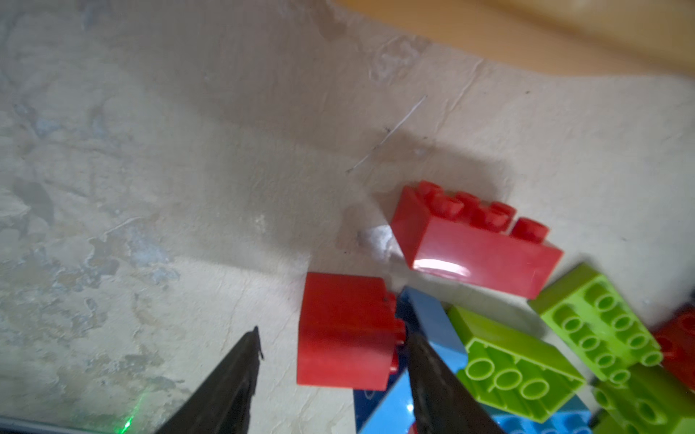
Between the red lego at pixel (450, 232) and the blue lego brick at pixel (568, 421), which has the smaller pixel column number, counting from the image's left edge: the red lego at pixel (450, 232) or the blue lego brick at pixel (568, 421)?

The red lego

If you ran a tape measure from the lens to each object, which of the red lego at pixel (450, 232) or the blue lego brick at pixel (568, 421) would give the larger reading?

The blue lego brick

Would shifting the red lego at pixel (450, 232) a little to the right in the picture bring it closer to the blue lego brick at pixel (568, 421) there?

Yes

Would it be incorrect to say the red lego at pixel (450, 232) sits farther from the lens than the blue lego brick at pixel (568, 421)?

Yes

